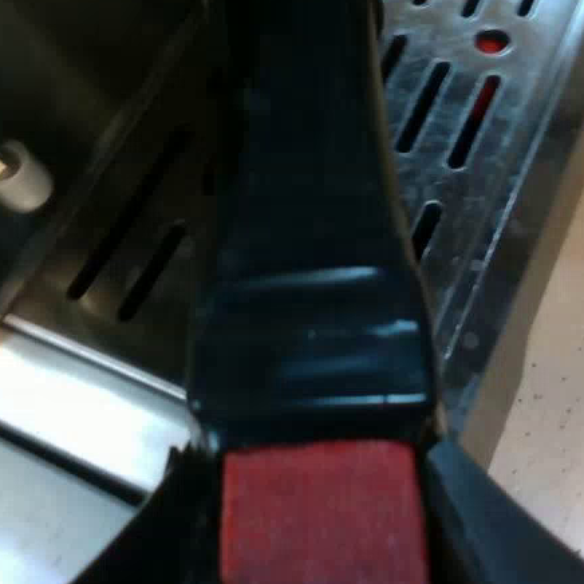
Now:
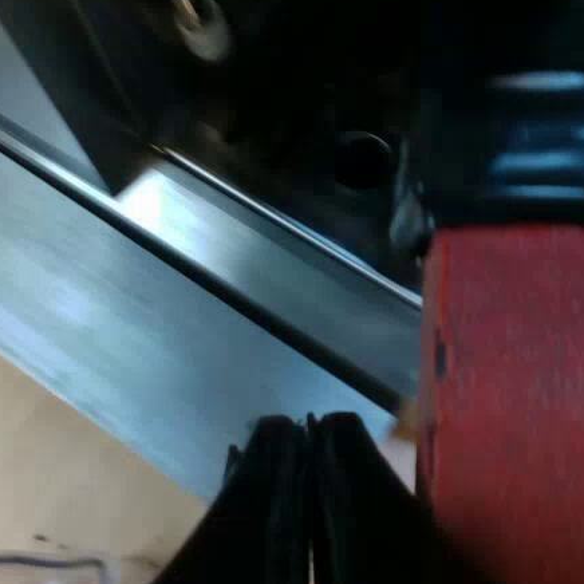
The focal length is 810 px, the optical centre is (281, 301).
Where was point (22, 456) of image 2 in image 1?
out of view
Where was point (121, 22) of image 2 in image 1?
out of view
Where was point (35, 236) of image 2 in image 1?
out of view
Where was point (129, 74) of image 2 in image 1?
out of view
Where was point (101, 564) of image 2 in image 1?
out of view
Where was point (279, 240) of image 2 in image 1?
[140, 397]
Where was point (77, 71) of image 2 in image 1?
out of view
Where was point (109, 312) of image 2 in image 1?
out of view
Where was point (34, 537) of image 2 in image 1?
out of view
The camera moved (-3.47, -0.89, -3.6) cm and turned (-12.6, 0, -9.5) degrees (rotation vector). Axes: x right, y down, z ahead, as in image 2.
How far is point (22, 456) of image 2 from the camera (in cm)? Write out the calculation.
Same point in image 1: out of view, so can't triangulate
Estimated depth ~ 28.1 cm
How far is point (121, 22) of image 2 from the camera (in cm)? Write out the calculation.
Same point in image 1: out of view, so can't triangulate
Estimated depth ~ 20.7 cm
